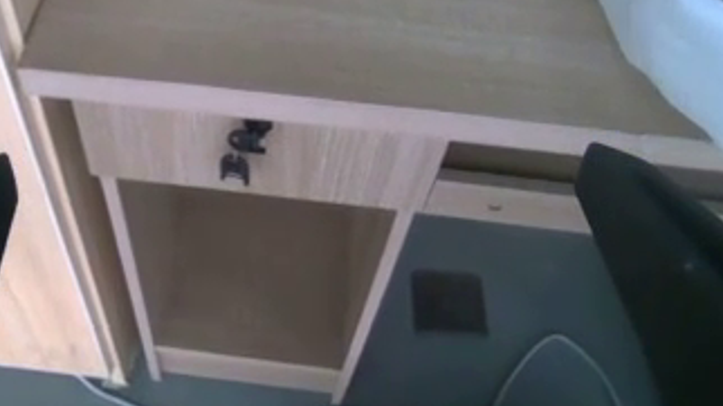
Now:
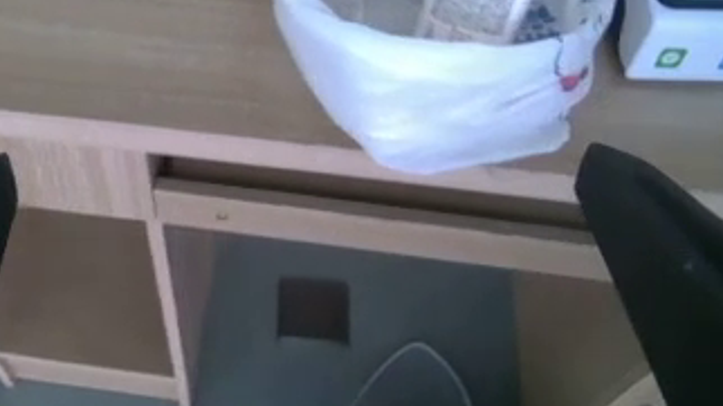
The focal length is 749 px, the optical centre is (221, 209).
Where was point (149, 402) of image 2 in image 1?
[302, 395]
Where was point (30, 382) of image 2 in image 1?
[178, 376]
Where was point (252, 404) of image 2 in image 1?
[400, 397]
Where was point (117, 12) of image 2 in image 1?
[412, 3]
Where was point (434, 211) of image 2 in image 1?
[711, 202]
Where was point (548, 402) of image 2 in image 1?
hidden
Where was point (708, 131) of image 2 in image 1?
out of view
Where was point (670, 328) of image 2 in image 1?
on the gripper
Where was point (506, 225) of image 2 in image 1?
out of view
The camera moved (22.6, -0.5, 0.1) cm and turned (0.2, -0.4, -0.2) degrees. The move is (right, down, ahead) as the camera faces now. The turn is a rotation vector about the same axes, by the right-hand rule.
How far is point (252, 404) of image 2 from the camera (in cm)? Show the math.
Match in image 1: (400, 397)
Lens distortion: small
Without the rotation = (400, 397) rotated by (-0.2, 0.4, 0.2) degrees = (405, 401)
Parallax in x = 405 - 252 = 153 px
Pixels from centre = 405 - 221 = 184 px
Depth = (focal length * move right - pixels from centre * move ahead) / parallax = (749 * 22.6 - 184 * 0.1) / 153 = (16927.4 - 18.4) / 153 = 16909 / 153 = 110.5 cm
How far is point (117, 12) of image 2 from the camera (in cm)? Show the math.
Match in image 1: (412, 3)
Lens distortion: small
Without the rotation = (412, 3) rotated by (-0.2, 0.4, 0.2) degrees = (418, 6)
Parallax in x = 418 - 117 = 301 px
Pixels from centre = 418 - 221 = 197 px
Depth = (focal length * move right - pixels from centre * move ahead) / parallax = (749 * 22.6 - 197 * 0.1) / 301 = (16927.4 - 19.7) / 301 = 16907.7 / 301 = 56.2 cm
